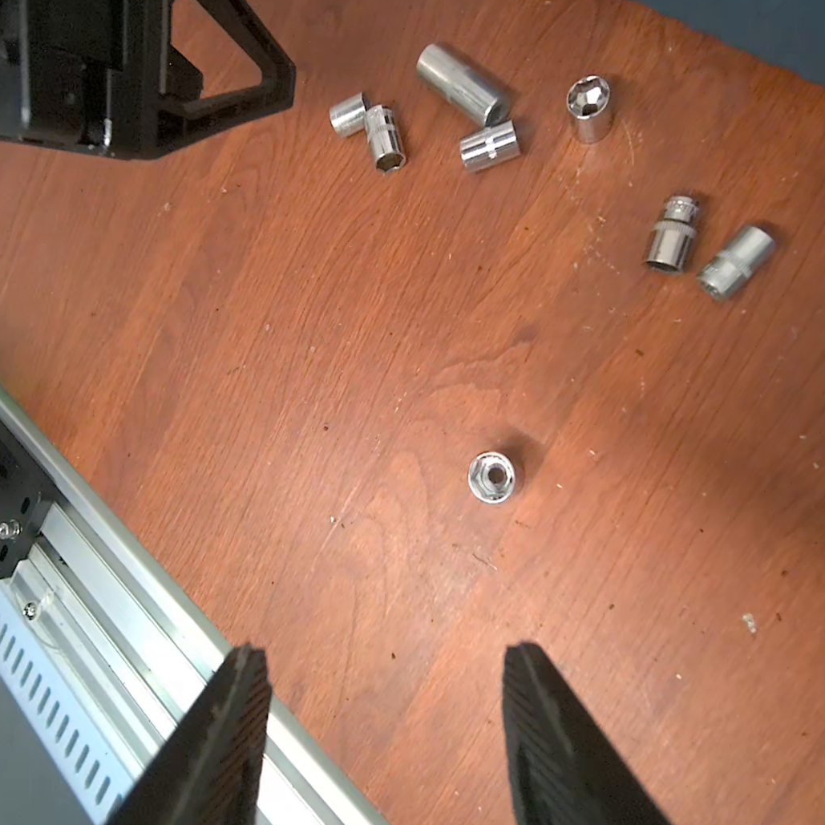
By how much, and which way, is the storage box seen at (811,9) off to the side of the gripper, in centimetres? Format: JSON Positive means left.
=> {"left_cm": -12.2}
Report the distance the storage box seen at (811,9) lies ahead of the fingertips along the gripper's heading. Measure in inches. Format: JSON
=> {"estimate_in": 4.9}
